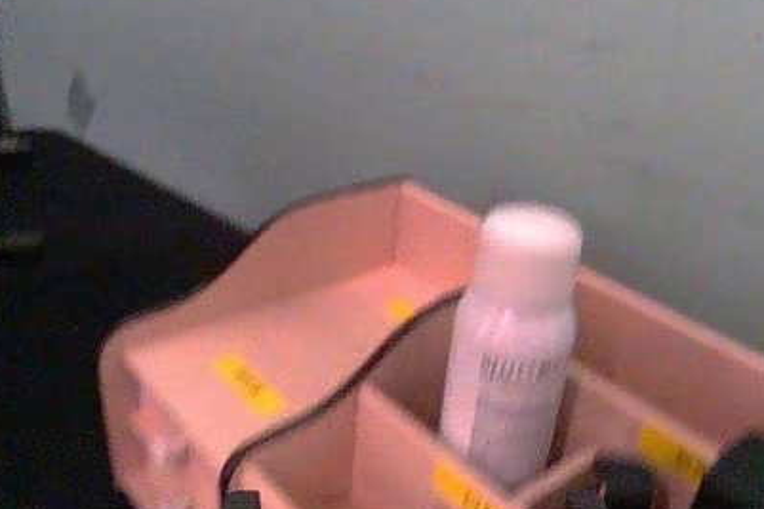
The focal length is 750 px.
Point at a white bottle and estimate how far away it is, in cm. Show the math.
Pixel: (511, 344)
Endpoints: (454, 331), (569, 356)
Size in the image = √((569 − 454)² + (356 − 331)²) = 118 px
True size ≈ 4.1 cm
Distance = focal length × true size / size in the image = 750 × 4.1 / 118 = 26.1 cm
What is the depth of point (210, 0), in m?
0.625
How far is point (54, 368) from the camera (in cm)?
48.1
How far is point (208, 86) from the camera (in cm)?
66.4
